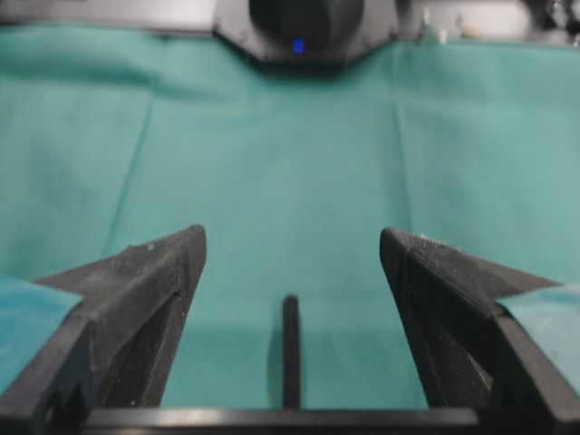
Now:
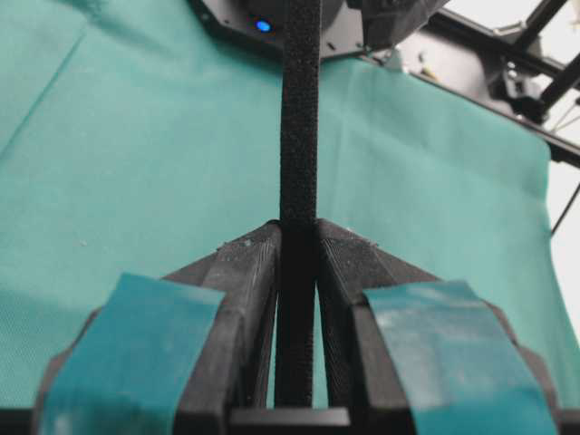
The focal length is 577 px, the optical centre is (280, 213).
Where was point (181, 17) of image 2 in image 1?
[227, 64]
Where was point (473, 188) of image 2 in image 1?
[544, 122]
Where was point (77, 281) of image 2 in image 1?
[199, 303]
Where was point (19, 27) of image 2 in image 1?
[99, 118]
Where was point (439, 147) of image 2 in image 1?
[498, 95]
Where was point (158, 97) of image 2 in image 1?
[225, 136]
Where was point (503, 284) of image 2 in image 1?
out of view
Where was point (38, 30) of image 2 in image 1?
[115, 115]
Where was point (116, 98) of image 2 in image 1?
[191, 148]
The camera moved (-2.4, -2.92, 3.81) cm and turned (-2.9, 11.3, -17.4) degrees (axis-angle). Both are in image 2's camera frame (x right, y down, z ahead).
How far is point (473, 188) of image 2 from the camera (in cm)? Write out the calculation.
In image 1: (544, 122)
Lens distortion: small
With the camera's turn undone = (544, 122) rotated by (2.9, -11.3, 17.4) degrees = (437, 161)
Shift in x = 437 - 473 = -36 px
Pixels from centre = 437 - 280 = 157 px
Depth = (focal length · move right - pixels from centre · move ahead) / shift = (577 · (-2.4) - 157 · 3.81) / (-36) = (-1384.8 - 598.17) / (-36) = -1982.97 / (-36) = 55.1 cm
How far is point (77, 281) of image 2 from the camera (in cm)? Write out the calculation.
In image 1: (199, 303)
Lens distortion: small
With the camera's turn undone = (199, 303) rotated by (2.9, -11.3, 17.4) degrees = (60, 230)
Shift in y = 230 - 281 = -51 px
Pixels from centre = 230 - 213 = 17 px
Depth = (focal length · move down - pixels from centre · move ahead) / shift = (577 · (-2.92) - 17 · 3.81) / (-51) = (-1684.84 - 64.77) / (-51) = -1749.61 / (-51) = 34.3 cm
